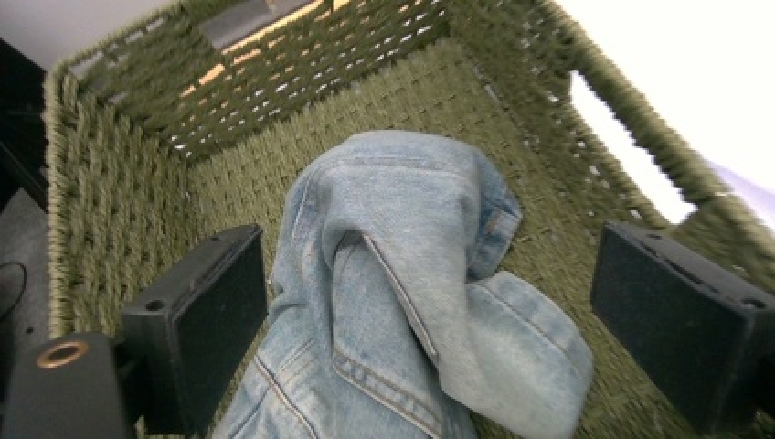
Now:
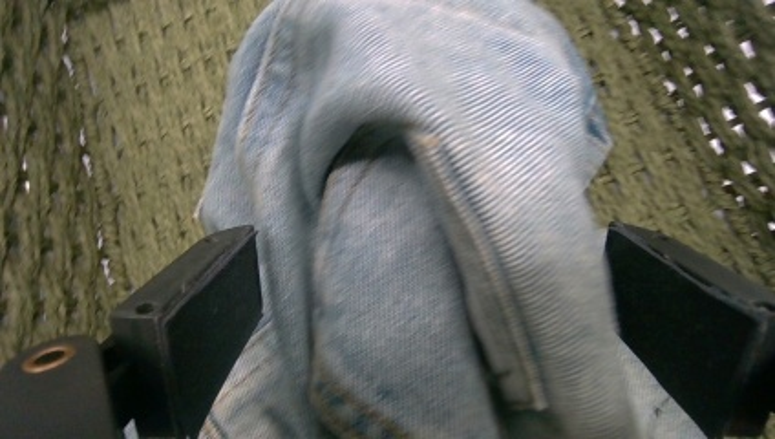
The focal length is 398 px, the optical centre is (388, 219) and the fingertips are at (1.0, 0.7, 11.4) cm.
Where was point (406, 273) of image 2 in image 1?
[371, 297]
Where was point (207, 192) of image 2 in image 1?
[275, 267]
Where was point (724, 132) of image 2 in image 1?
[594, 203]
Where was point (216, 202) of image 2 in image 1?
[281, 272]
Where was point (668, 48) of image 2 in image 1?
[554, 151]
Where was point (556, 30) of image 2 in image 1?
[465, 158]
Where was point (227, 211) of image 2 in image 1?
[287, 277]
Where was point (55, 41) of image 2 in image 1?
[181, 182]
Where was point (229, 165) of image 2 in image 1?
[287, 251]
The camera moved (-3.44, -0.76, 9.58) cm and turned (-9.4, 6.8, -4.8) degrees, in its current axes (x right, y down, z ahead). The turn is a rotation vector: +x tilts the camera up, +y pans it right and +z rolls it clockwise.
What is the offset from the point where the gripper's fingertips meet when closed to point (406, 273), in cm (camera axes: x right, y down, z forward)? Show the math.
In image 1: (371, 297)
Lens distortion: small
Without the rotation = (371, 297) rotated by (9.4, -6.8, 4.8) degrees = (320, 228)
Parallax in x = 320 - 406 = -86 px
Pixels from centre = 320 - 388 = -68 px
Depth = (focal length × move right - pixels from centre × move ahead) / parallax = (398 × (-3.44) - (-68) × 9.58) / (-86) = (-1369.12 - (-651.44)) / (-86) = -717.68 / (-86) = 8.3 cm
Right of the camera = (x - centre x) × depth / focal length = (406 - 388) × 8.3 / 398 = 0.4 cm
Down from the camera = (y - centre y) × depth / focal length = (273 - 219) × 8.3 / 398 = 1.1 cm
Offset = (right, down, depth) - fingertips = (0.4, 1.1, 8.3) - (1.0, 0.7, 11.4) = (-0.6, 0.4, -3.1) cm
Between the fingers? maybe
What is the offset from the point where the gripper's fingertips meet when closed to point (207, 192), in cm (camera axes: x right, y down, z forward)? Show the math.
In image 1: (275, 267)
Lens distortion: small, but the parallax is too slight for a reliable depth
Depth by eye ≈ 13.4 cm
Right of the camera = (x - centre x) × depth / focal length = (207 - 388) × 13.4 / 398 = -6.1 cm
Down from the camera = (y - centre y) × depth / focal length = (192 - 219) × 13.4 / 398 = -0.9 cm
Offset = (right, down, depth) - fingertips = (-6.1, -0.9, 13.4) - (1.0, 0.7, 11.4) = (-7.1, -1.6, 2.0) cm
Between the fingers? no
